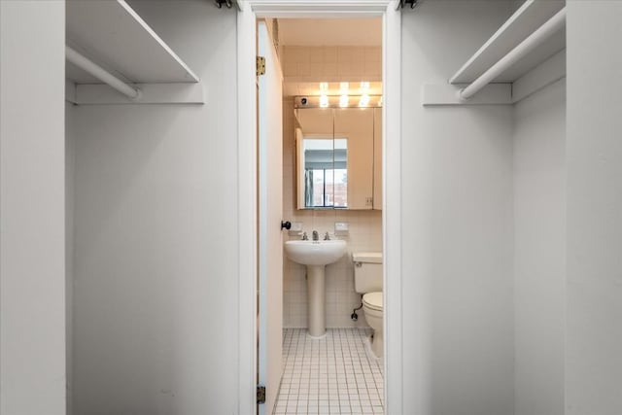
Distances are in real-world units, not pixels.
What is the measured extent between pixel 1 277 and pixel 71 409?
4.32ft

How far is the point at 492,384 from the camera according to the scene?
1294 mm

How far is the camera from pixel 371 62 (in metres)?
2.46

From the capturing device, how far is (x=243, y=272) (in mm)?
1296

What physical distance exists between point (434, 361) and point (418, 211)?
25.0 inches

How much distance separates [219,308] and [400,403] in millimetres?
862

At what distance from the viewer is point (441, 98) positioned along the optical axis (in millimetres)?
1293

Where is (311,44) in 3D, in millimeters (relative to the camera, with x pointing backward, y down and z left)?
(-2436, -1288, -4)

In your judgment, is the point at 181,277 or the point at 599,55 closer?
the point at 599,55

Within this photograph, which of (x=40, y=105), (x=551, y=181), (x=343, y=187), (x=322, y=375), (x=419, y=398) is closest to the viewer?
(x=40, y=105)

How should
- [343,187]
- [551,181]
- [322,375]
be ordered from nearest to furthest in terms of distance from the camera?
[551,181] → [322,375] → [343,187]

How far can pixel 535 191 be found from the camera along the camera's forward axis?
117 cm

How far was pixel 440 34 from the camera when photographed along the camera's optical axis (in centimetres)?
131

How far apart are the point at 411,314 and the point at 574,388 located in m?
0.77

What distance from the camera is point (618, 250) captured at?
47 centimetres

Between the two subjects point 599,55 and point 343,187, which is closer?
point 599,55

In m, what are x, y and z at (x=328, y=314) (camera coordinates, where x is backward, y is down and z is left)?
(-2.62, 0.91, -0.14)

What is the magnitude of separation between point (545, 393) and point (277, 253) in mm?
1243

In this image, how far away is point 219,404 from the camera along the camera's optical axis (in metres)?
1.29

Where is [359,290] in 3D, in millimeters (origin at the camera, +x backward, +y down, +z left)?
(-2463, 659, -384)

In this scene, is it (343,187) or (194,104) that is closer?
(194,104)

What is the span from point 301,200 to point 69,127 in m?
1.61

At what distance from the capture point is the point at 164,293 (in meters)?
1.31
